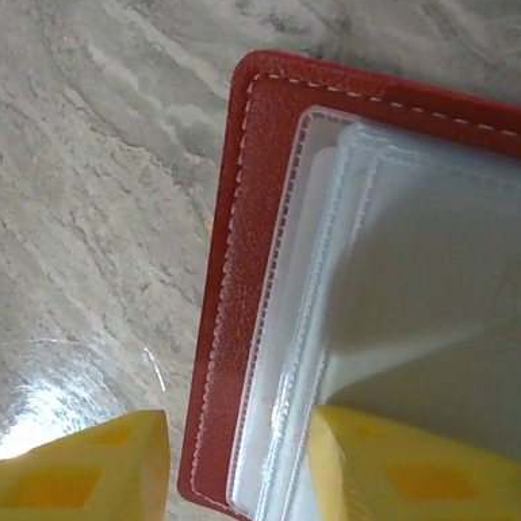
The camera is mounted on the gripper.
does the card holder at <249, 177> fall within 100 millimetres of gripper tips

yes

